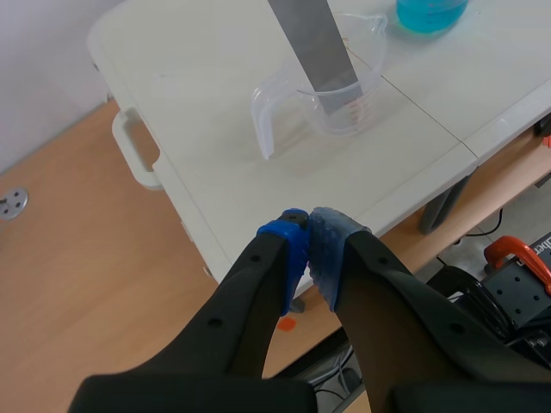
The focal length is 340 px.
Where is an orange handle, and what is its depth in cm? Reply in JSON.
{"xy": [505, 245], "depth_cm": 47.8}
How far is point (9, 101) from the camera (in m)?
0.679
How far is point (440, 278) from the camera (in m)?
0.502
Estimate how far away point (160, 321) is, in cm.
55.8
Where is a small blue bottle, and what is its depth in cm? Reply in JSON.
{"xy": [425, 16], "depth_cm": 36.7}
